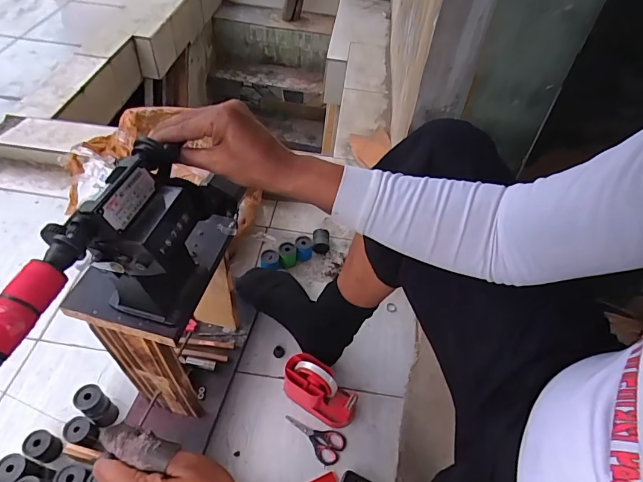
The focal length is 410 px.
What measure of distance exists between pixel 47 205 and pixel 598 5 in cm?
126.8

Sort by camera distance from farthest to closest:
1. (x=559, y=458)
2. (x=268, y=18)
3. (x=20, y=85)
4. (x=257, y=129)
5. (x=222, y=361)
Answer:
(x=268, y=18) → (x=20, y=85) → (x=222, y=361) → (x=257, y=129) → (x=559, y=458)

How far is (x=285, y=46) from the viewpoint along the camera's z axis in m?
2.405

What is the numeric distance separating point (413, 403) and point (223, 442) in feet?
1.228

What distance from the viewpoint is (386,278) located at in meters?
0.688

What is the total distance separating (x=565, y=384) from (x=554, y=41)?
51.4cm

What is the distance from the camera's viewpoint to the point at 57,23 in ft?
5.613

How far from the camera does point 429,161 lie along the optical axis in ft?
1.884

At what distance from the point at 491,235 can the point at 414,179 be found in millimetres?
103

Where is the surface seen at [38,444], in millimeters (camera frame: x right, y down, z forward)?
(-478, 344, 701)

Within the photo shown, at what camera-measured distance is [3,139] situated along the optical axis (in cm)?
117.6

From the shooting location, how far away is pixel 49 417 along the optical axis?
77.5 cm

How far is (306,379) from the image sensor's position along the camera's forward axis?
0.768m

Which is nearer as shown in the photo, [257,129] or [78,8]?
[257,129]

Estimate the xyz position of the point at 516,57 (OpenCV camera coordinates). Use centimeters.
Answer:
(30.9, -29.2, 65.9)

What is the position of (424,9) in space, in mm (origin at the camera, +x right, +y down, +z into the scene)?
(228, -514, 921)

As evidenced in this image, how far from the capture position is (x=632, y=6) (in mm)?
602

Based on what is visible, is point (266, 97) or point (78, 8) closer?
point (78, 8)

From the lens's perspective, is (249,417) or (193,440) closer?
(193,440)

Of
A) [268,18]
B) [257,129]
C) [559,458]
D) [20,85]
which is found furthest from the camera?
[268,18]

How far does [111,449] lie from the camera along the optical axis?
0.369m

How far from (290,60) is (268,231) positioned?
178.9 cm

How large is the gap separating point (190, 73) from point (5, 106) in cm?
90.2
